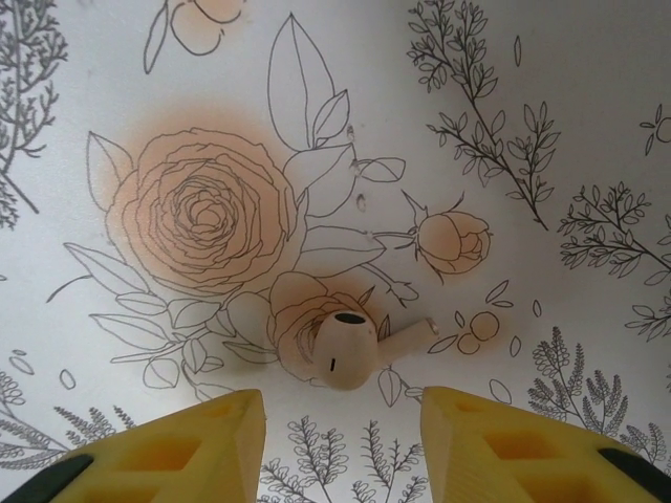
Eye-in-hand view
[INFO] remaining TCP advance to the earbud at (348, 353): 0.010 metres.
